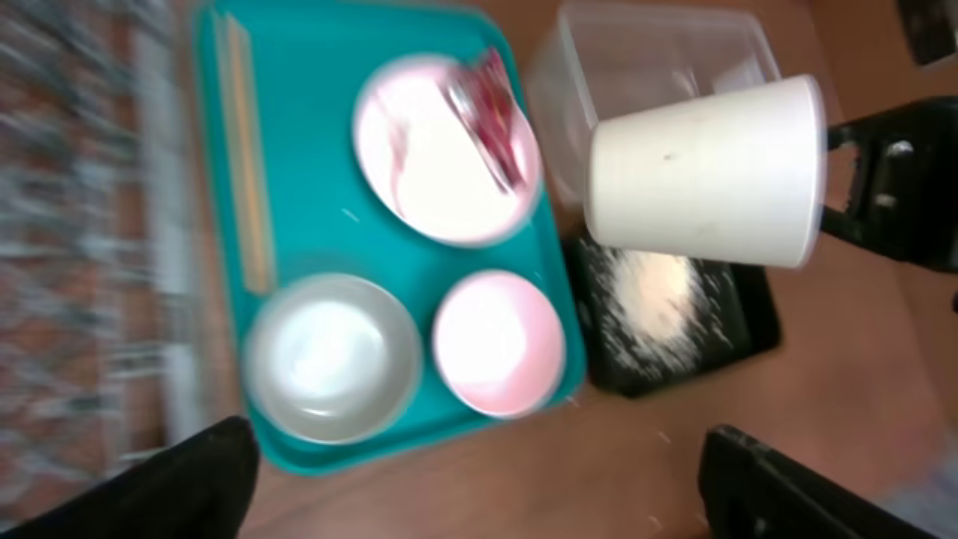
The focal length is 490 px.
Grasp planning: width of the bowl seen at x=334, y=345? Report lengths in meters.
Around 0.124 m
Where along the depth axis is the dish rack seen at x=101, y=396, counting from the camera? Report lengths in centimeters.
Around 31.4 cm
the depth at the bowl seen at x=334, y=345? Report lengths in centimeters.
Around 38.5 cm
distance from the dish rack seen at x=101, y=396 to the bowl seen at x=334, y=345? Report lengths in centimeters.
Around 15.2 cm
